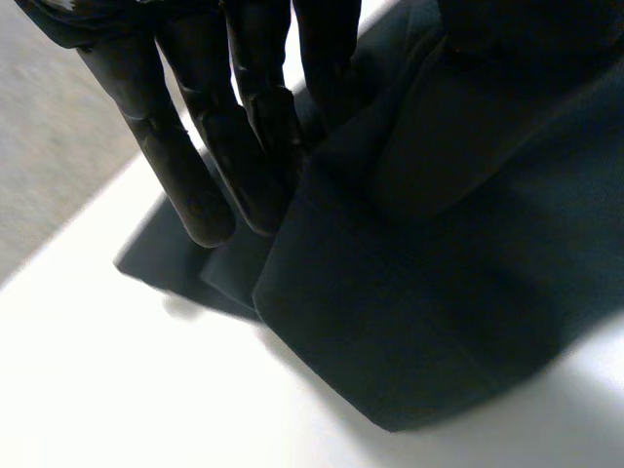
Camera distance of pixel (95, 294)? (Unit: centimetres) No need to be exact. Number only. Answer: 37
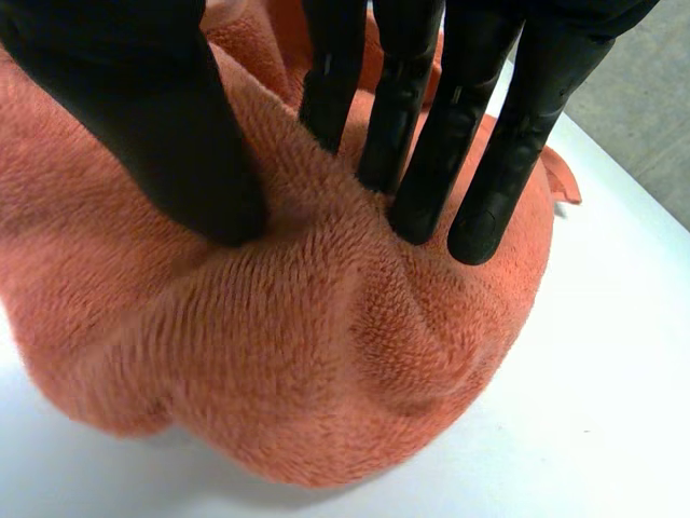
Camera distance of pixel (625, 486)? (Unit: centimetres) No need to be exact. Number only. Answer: 18
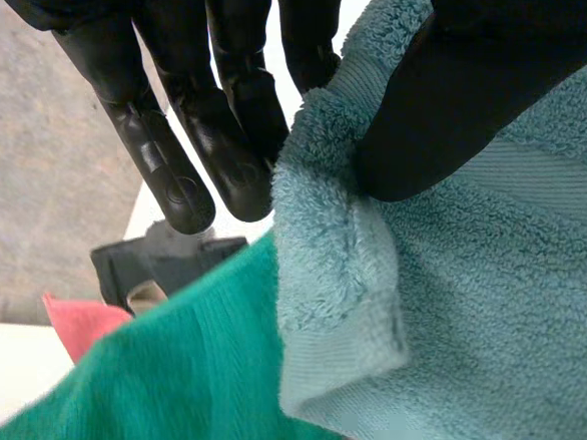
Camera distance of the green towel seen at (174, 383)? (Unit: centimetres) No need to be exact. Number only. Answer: 21
